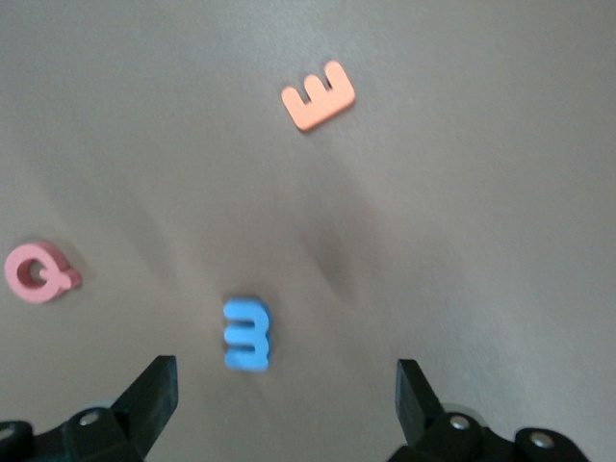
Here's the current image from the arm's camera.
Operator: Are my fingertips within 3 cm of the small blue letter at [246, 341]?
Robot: no
